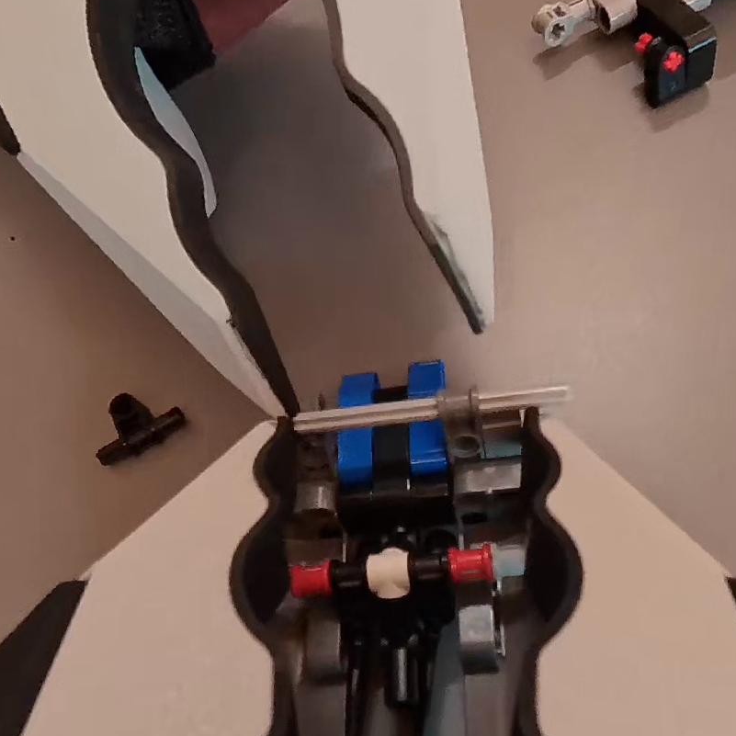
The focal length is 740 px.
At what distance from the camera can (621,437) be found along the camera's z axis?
0.17 metres

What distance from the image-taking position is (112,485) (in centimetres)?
19.3

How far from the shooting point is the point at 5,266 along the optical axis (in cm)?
24.0

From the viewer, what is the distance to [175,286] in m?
0.14

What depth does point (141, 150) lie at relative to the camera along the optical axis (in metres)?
0.14
